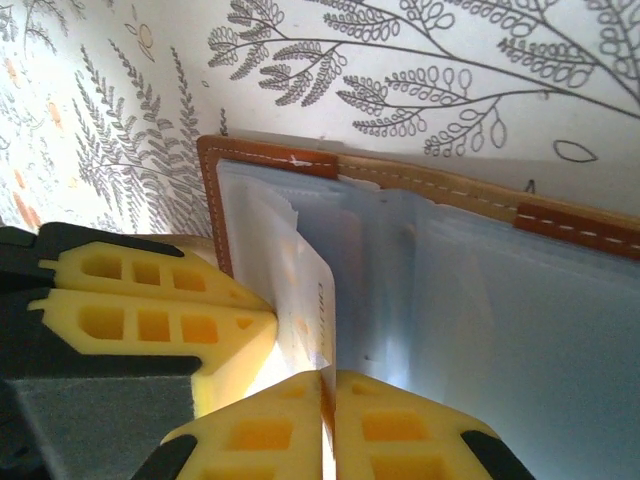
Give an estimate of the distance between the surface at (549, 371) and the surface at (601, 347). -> Roughly 0.011 meters.
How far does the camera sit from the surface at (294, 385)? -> Roughly 0.081 meters.
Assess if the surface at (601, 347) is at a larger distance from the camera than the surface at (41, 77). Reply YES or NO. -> NO.
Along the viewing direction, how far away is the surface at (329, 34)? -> Roughly 0.085 meters.
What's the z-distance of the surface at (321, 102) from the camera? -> Roughly 0.094 meters.
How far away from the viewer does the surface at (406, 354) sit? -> Roughly 0.101 meters.
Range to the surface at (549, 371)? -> Roughly 0.077 meters.
